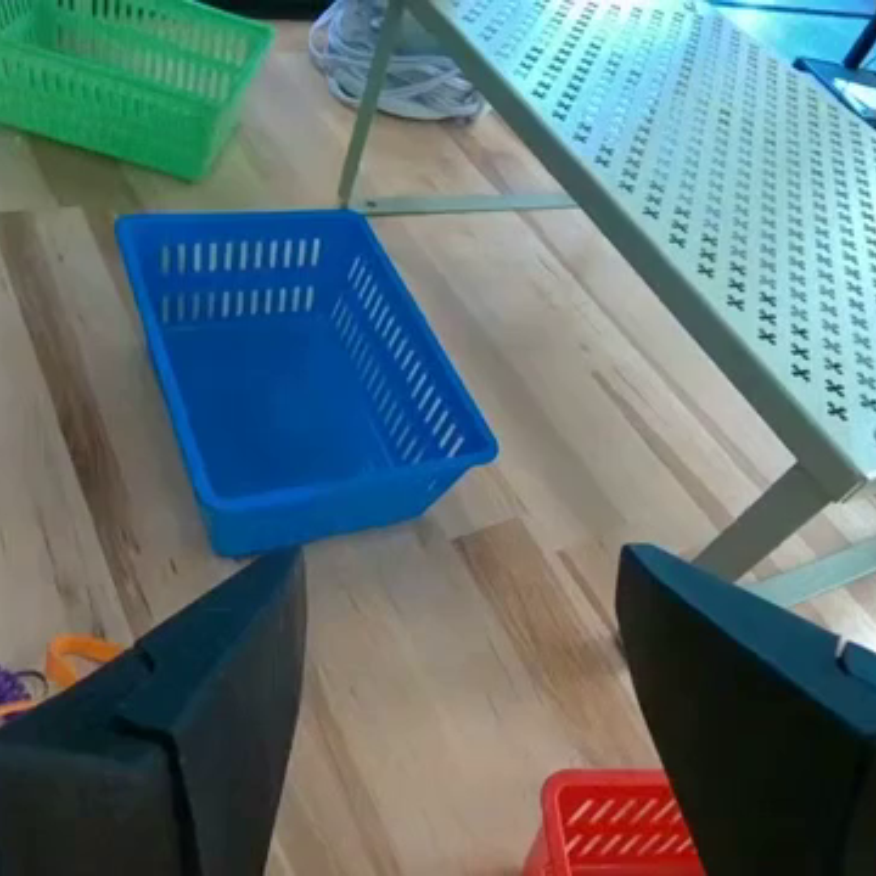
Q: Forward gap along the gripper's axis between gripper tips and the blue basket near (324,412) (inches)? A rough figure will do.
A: About 10 in, forward only.
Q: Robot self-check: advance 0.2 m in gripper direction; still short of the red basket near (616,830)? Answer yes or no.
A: no
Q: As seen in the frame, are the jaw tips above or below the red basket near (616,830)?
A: The jaw tips appear above the red basket near (616,830) in the frame.
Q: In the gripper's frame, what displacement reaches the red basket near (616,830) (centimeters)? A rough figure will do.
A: It's 6 cm right, 15 cm down and 9 cm forward.
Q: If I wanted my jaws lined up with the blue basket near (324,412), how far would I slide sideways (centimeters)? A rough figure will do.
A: About 5 cm left.
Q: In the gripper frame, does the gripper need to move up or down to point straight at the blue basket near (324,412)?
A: Move down.
